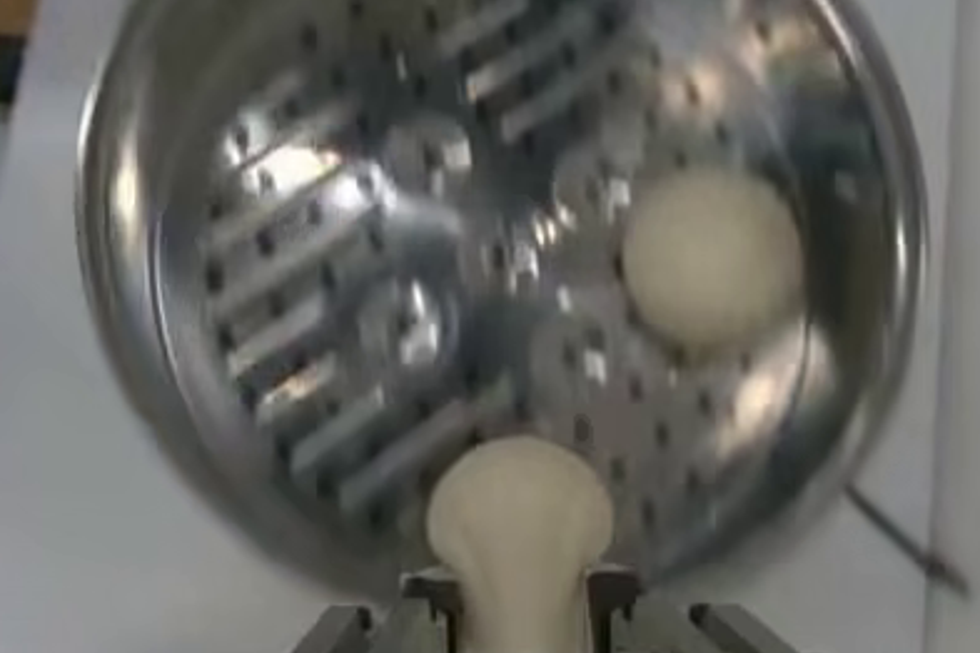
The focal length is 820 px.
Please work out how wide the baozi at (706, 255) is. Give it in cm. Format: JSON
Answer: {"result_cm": 7.0}
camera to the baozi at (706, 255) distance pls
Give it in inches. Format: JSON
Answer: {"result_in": 13.0}
